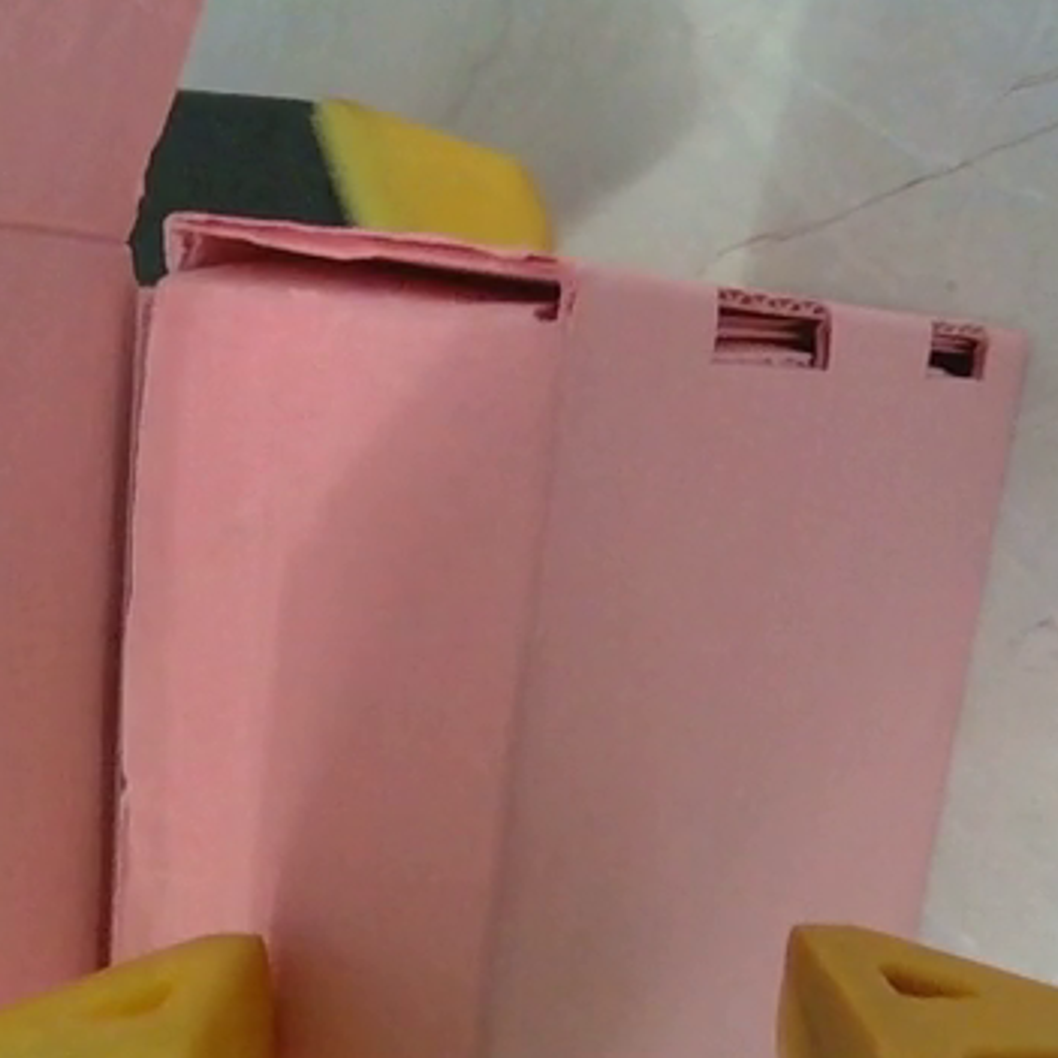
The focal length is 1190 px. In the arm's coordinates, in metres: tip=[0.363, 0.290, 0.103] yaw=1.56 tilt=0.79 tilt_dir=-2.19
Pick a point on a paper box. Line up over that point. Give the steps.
Paper box: pixel (736, 724)
Going straight down, the gripper lands at: (526, 996)
Gap right in the image ≈ 0.008 m
Gap up in the image ≈ 0.020 m
Image right, in the arm's axes = (cos(yaw), sin(yaw)) = (cos(1.56), sin(1.56)) = (0.011, 1.000)
Image up, in the arm's axes = (-sin(yaw), cos(yaw)) = (-1.000, 0.011)
Move = gap right × image right + gap up × image up = 0.008 × (0.011, 1.000) + 0.020 × (-1.000, 0.011) = (-0.020, 0.008) m
Goal = tip + move = (0.363, 0.290) + (-0.020, 0.008) = (0.343, 0.298) m
Length of the move = √((-0.020)² + 0.008²) = 0.022 m
Lined up already (within 0.02 m)? 0.022 ≥ 0.02, so no
